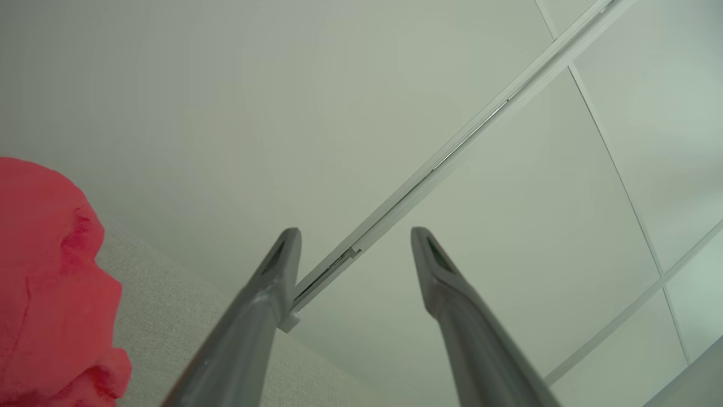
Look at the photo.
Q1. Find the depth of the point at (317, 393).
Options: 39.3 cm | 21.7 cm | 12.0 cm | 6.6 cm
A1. 39.3 cm

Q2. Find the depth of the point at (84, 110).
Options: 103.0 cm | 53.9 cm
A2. 53.9 cm

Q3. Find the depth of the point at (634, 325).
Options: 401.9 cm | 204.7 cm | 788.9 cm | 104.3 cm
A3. 104.3 cm

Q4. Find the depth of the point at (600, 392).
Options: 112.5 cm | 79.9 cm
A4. 112.5 cm

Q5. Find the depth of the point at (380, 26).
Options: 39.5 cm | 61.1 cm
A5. 61.1 cm

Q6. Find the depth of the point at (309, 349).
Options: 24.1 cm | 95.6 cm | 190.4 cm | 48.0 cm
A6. 48.0 cm

